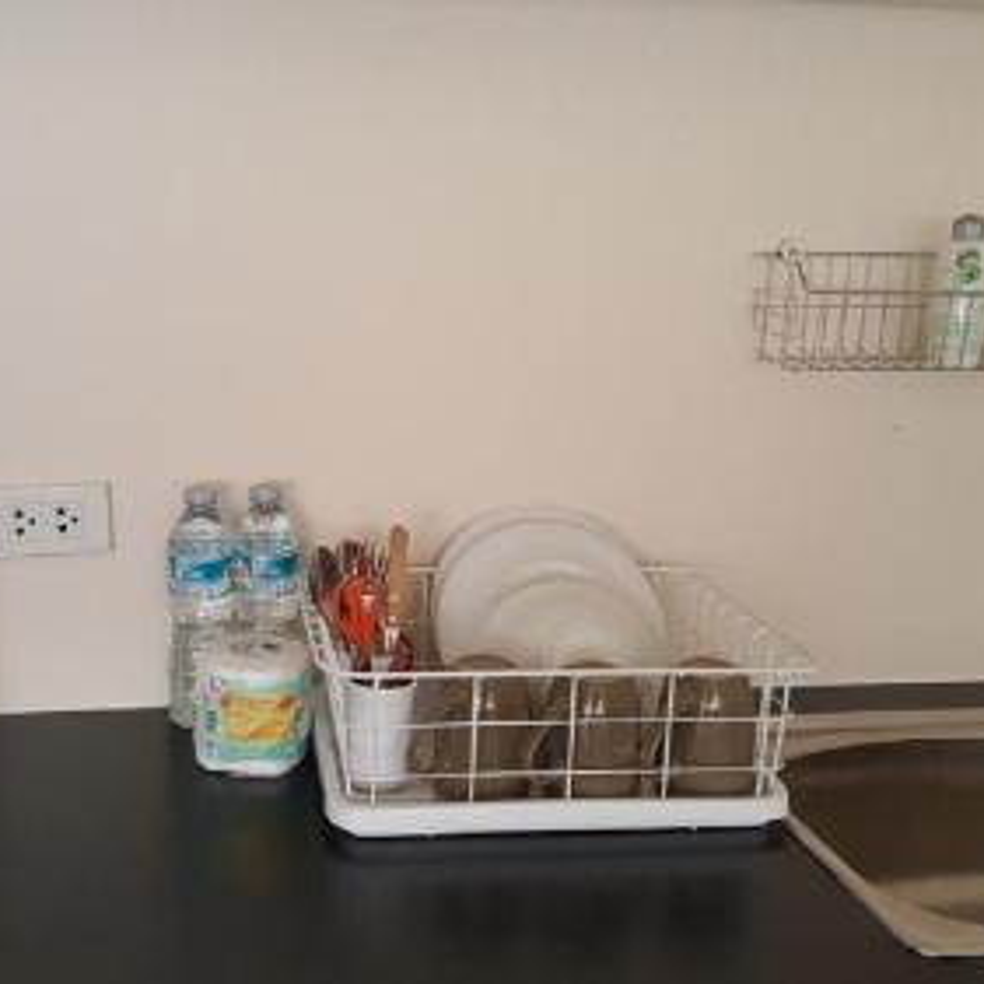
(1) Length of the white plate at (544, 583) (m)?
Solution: 0.20
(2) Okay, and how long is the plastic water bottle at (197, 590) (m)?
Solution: 0.22
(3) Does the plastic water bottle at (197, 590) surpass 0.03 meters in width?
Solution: Yes.
